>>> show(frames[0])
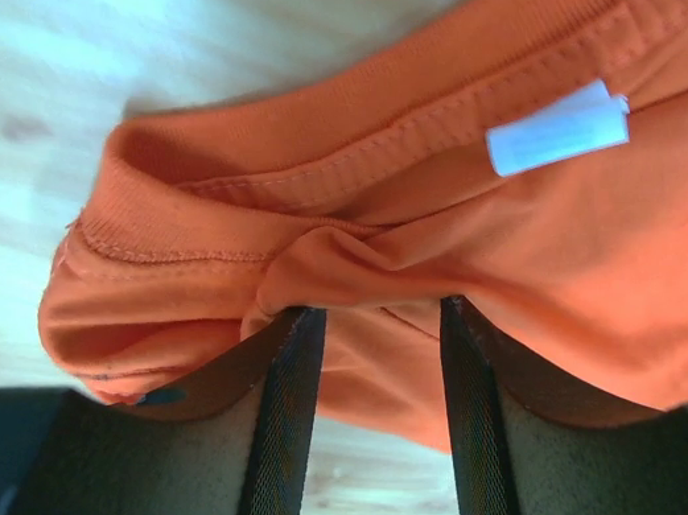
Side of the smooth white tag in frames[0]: right.
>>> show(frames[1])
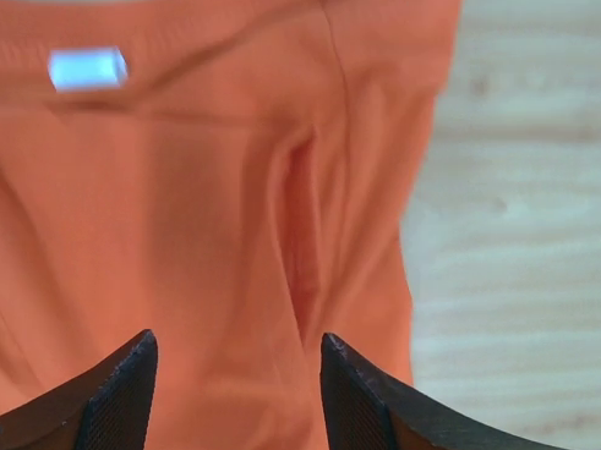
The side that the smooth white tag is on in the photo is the left.
